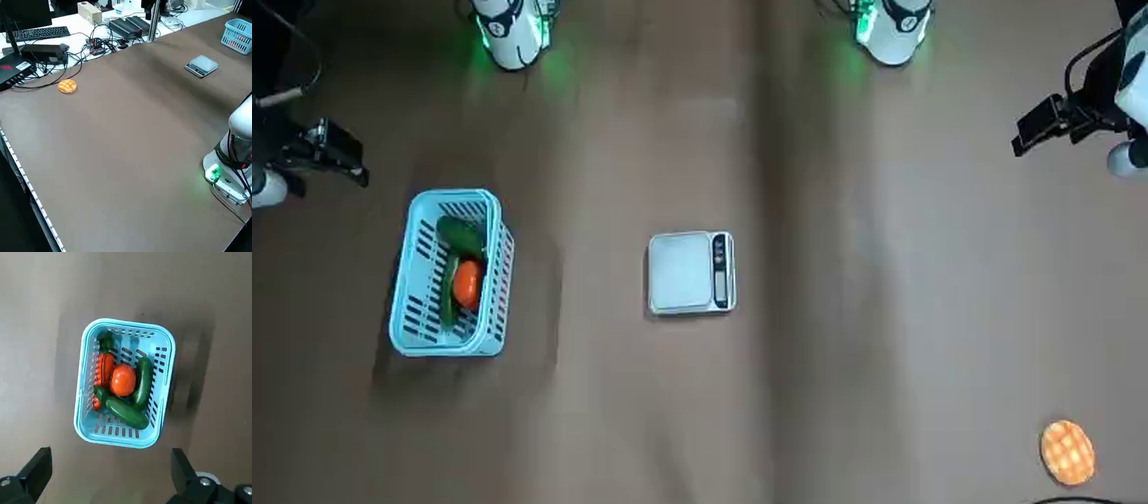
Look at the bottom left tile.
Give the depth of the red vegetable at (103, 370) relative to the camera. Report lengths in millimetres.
That's 544 millimetres.
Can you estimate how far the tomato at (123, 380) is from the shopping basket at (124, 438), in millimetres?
140 millimetres or so.
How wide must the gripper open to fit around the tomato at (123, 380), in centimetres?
That'd be about 6.5 centimetres.
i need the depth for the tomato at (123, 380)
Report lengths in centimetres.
The camera is 51.4 centimetres from the tomato at (123, 380).
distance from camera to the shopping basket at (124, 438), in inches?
Its depth is about 18.5 inches.
